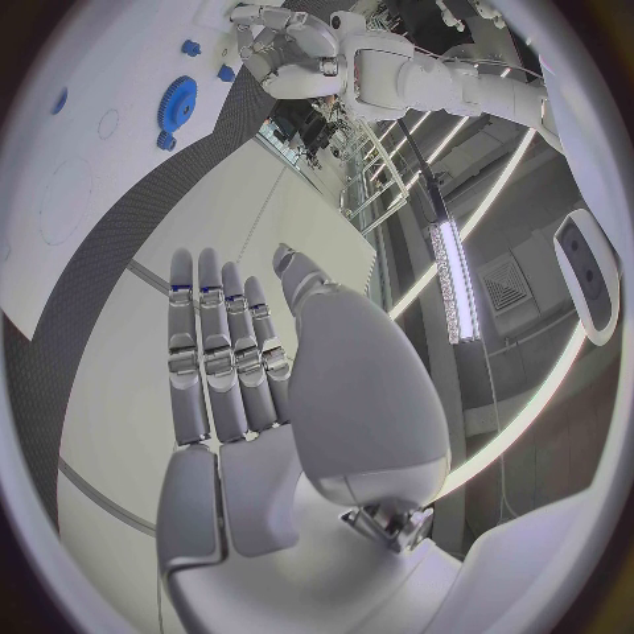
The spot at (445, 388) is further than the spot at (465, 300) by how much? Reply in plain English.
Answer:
Roughly 1.59 metres.
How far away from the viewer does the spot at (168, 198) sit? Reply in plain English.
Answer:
That's 0.25 metres.
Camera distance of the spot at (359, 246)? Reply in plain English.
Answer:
Approximately 1.46 metres.
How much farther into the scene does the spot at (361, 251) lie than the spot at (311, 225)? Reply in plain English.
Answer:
The gap is 0.20 metres.
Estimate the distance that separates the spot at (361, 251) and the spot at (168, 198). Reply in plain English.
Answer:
I'd say 1.42 metres.
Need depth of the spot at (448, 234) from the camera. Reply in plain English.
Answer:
0.53 metres.
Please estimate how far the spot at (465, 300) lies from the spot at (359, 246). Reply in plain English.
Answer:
~1.08 metres
